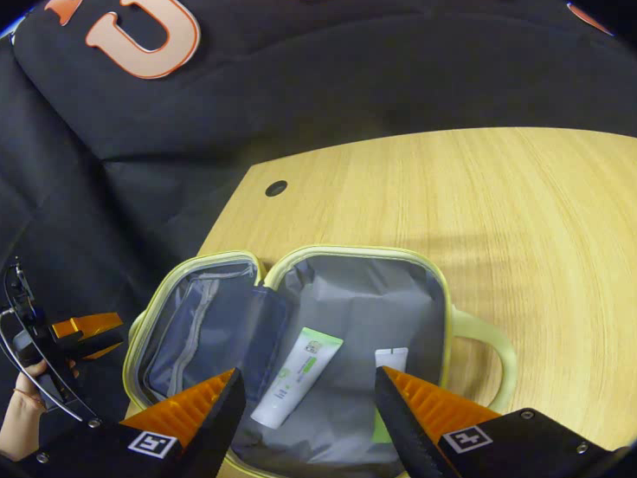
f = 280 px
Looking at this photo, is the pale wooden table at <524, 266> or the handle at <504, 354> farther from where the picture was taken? pale wooden table
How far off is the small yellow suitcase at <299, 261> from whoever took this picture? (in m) 0.363
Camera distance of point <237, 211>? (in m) 0.640
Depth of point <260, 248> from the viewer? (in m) 0.523
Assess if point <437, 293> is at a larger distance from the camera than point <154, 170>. No.
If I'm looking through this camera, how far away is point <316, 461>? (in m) 0.208
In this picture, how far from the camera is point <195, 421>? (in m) 0.080
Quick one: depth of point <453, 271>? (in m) 0.337
